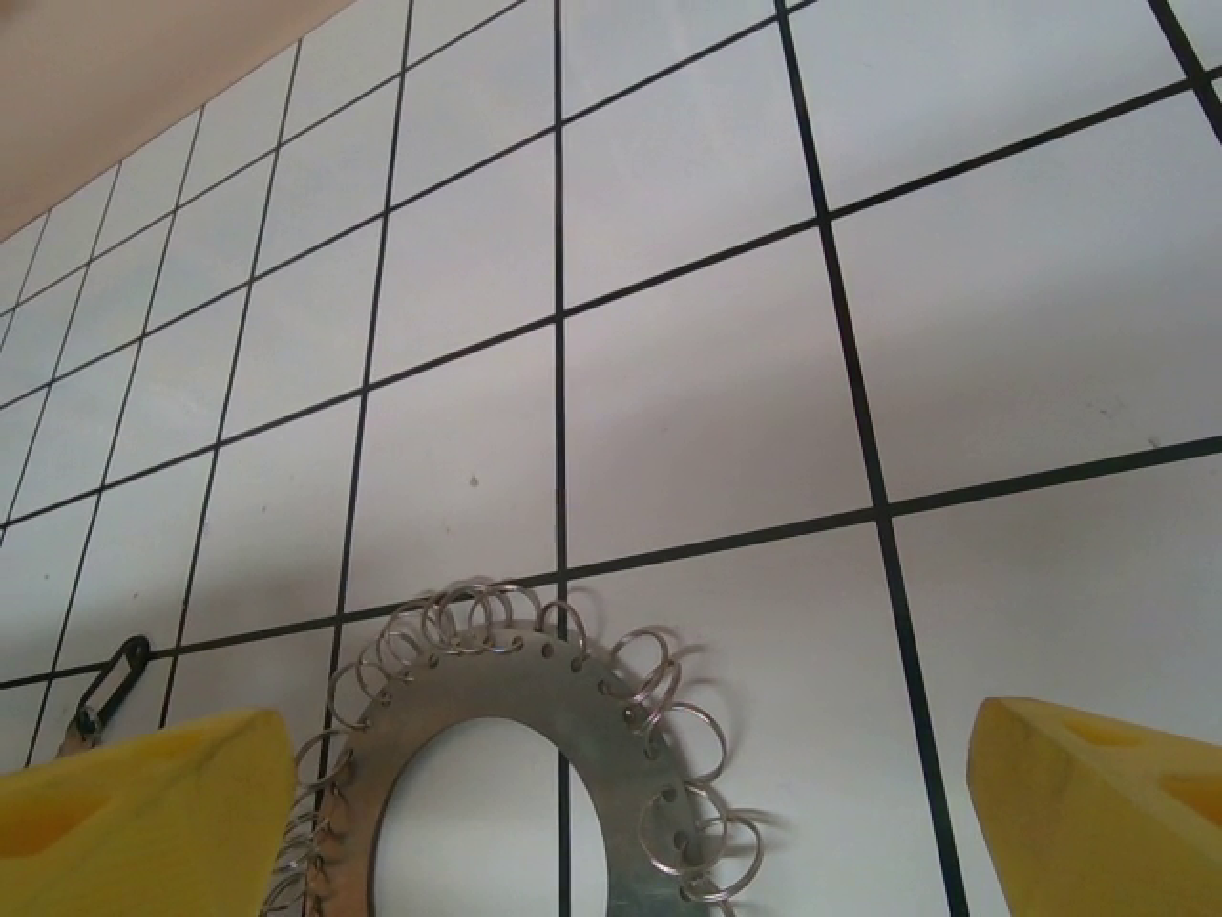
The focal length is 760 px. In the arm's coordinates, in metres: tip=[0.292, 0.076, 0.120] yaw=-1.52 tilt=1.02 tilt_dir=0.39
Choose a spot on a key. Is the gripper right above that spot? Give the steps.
Key: pixel (107, 692)
Spot straight below the gripper: (849, 792)
Offset right in the image ≈ -0.321 m
Offset up in the image ≈ 0.054 m
Image right, in the arm's axes = (cos(yaw), sin(yaw)) = (cos(-1.52), sin(-1.52)) = (0.051, -0.999)
Image up, in the arm's axes = (-sin(yaw), cos(yaw)) = (0.999, 0.051)
Move = offset right · image right + offset up · image up = -0.321 · (0.051, -0.999) + 0.054 · (0.999, 0.051) = (0.038, 0.323) m
Target = tip + move = (0.292, 0.076) + (0.038, 0.323) = (0.330, 0.399) m
Distance to move = √(0.038² + 0.323²) = 0.325 m
Lined up (within 0.02 m)? 0.325 ≥ 0.02, so no
